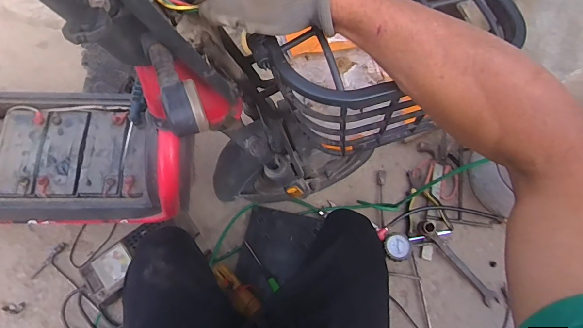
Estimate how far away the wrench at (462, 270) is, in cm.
96.2
